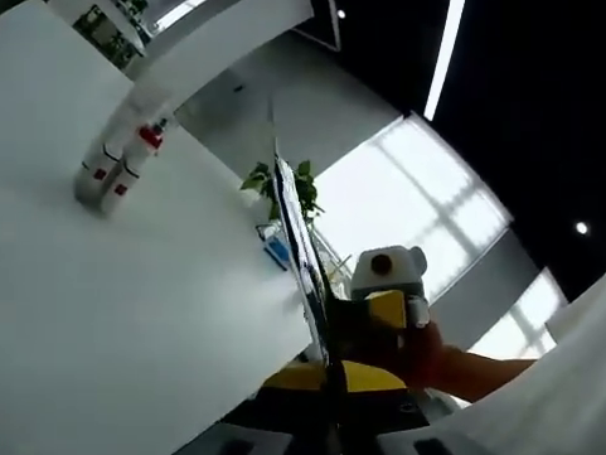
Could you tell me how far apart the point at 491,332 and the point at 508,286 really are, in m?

0.50

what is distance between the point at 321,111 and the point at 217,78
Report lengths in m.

1.63

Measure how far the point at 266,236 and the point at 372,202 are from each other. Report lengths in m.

1.70

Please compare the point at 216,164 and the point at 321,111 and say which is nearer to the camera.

point at 216,164

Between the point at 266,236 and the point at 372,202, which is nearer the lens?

point at 266,236

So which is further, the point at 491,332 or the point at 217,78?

point at 217,78

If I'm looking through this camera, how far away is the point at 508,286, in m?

2.09

